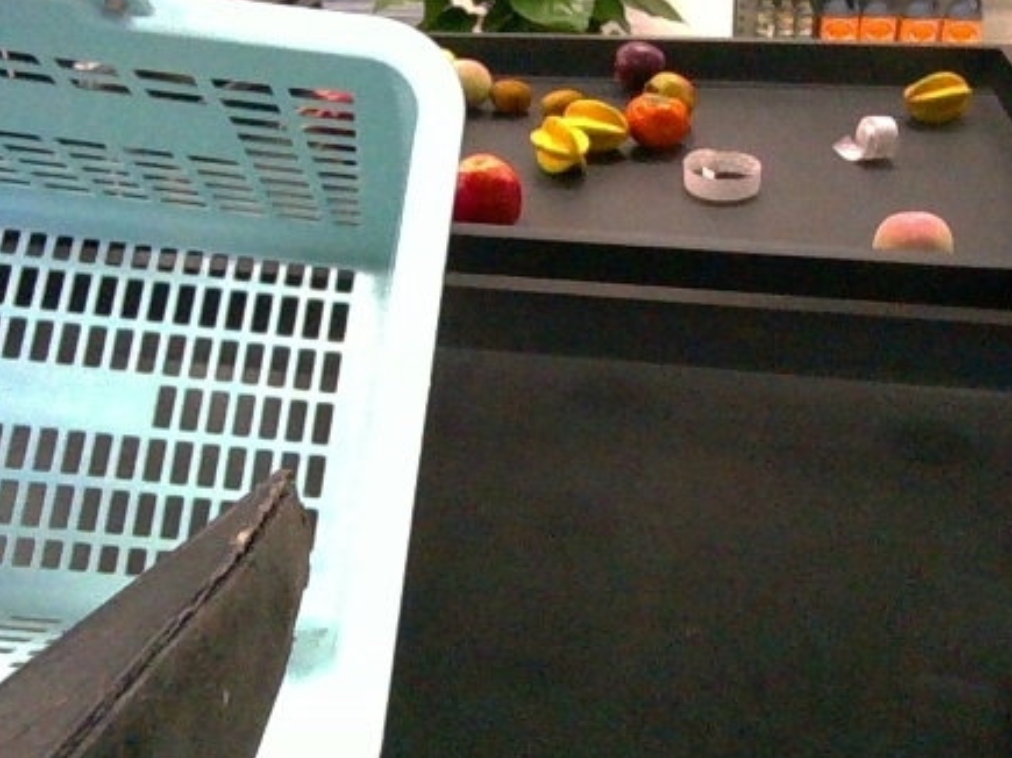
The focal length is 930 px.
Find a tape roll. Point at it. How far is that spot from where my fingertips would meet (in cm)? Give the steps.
Where the fingertips would meet: at (662, 494), depth ≈ 10.0 cm
Tape roll: at (715, 175), depth ≈ 113.9 cm
Forward = object depth - fingertip depth = 113.9 - 10.0 = 103.9 cm
Right of the fingertips ≈ 14.6 cm
Down from the fingertips ≈ -15.9 cm
Straight-line distance = sqrt(forward^2 + right^2 + down^2) = sqrt(103.9^2 + 14.6^2 + (-15.9)^2) = 106.1 cm
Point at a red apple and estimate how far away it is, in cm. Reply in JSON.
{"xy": [487, 187], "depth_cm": 103.3}
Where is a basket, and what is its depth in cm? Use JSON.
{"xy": [147, 226], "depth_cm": 47.5}
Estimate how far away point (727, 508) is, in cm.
68.1
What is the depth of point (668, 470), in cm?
71.6
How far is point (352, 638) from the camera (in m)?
0.273
